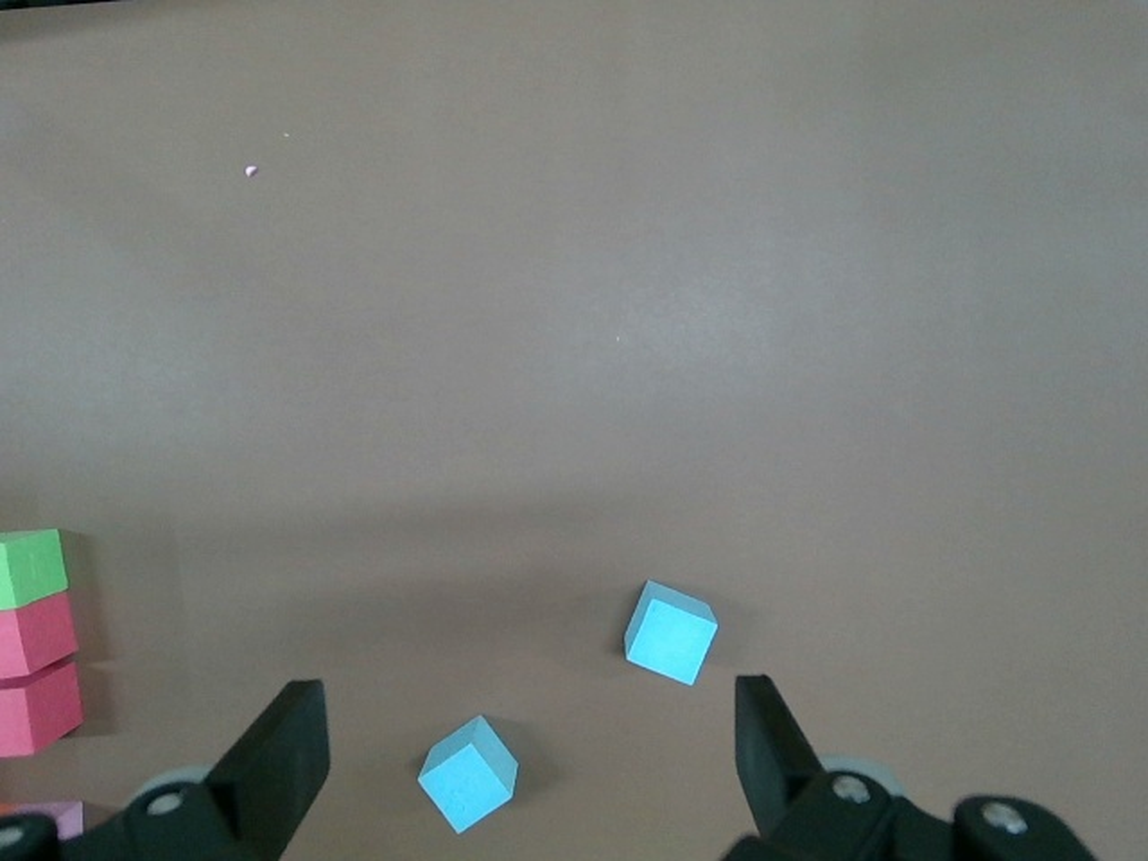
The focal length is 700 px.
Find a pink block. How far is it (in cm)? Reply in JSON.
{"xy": [38, 632], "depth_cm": 61.8}
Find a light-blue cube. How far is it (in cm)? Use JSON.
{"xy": [469, 775], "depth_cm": 59.8}
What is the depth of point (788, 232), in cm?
62.4
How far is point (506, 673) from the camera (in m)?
0.655
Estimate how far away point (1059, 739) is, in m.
0.642
